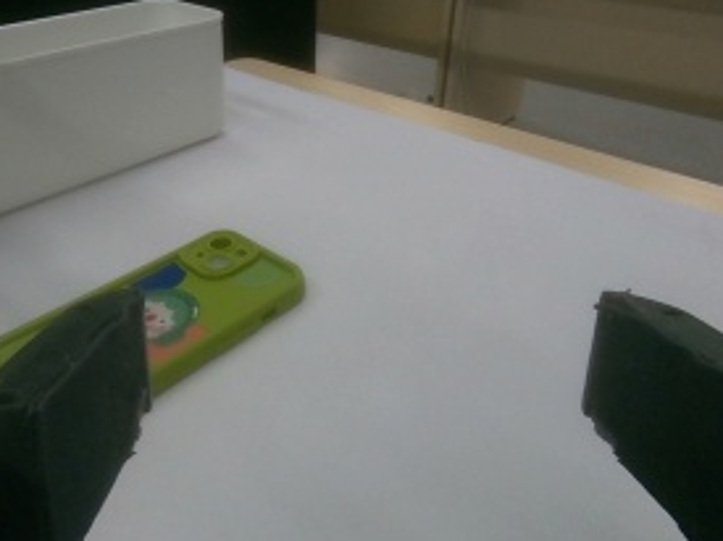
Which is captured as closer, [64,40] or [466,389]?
[466,389]

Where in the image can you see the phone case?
(153,313)

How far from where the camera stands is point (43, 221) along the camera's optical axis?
0.36m

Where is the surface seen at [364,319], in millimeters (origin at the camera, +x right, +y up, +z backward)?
(1, -26, -301)

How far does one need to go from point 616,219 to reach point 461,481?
0.24 m

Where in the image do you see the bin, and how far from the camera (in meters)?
[22,111], 0.350 meters

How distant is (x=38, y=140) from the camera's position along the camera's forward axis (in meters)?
0.37

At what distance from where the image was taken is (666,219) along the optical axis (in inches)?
15.64

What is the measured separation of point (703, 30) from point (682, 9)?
0.07m

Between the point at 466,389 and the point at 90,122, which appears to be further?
the point at 90,122

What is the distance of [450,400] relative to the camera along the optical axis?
25.9cm

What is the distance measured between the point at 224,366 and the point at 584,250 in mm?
230

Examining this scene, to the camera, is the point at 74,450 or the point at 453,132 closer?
the point at 74,450

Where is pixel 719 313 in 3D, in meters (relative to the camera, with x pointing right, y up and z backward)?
(0.189, -0.023, -0.317)

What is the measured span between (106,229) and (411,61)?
1.68m

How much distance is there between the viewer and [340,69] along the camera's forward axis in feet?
6.65

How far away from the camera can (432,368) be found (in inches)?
10.79

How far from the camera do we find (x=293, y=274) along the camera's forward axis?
309 millimetres

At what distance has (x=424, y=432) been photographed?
24.3 centimetres
